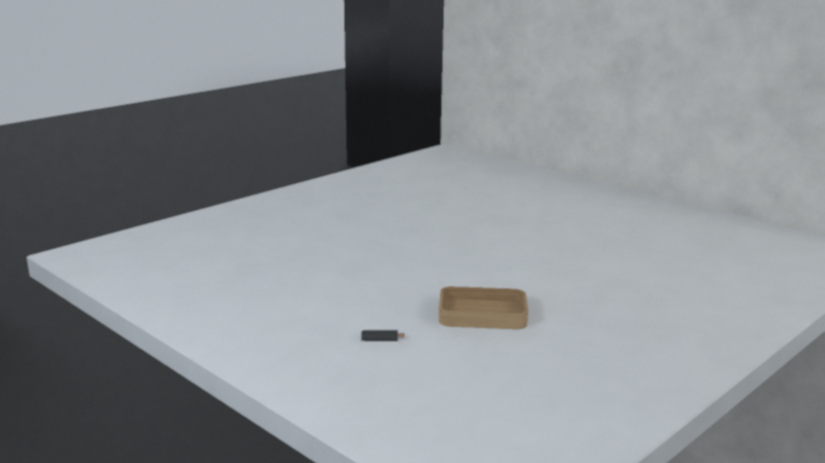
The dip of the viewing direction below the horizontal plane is 20°.
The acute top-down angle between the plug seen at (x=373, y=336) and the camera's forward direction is 88°.
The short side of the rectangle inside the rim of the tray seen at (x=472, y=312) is 0.061 metres.
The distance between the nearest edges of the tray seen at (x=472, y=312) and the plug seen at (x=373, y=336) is 0.049 metres.
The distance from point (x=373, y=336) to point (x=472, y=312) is 0.110 metres.
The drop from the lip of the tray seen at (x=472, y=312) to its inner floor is 0.014 metres.
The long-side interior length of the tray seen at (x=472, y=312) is 0.089 metres.
